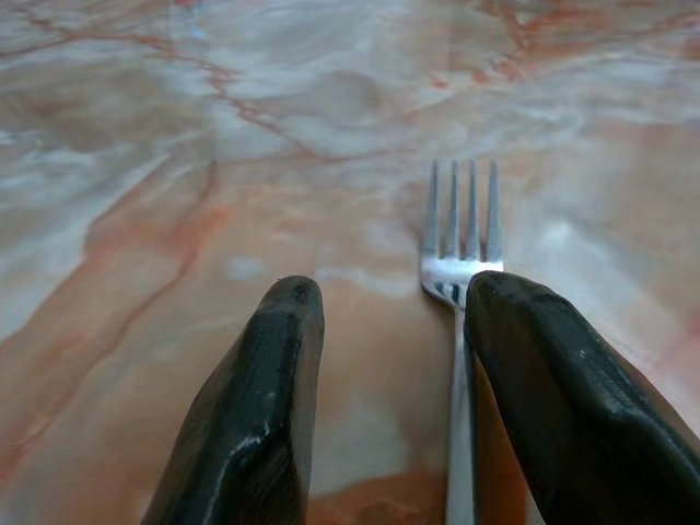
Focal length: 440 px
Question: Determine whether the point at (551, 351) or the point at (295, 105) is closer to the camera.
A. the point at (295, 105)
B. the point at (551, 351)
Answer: B. the point at (551, 351)

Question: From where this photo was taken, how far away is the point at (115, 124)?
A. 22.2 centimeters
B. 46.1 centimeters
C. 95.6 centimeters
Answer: A. 22.2 centimeters

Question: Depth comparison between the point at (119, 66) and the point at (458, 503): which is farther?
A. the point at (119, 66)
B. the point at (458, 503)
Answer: A. the point at (119, 66)

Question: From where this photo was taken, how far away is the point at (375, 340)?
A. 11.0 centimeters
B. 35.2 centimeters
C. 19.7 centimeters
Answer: A. 11.0 centimeters

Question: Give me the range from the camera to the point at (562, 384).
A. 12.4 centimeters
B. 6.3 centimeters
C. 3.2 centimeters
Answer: B. 6.3 centimeters

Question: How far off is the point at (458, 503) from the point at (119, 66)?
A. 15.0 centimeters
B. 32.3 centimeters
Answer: B. 32.3 centimeters

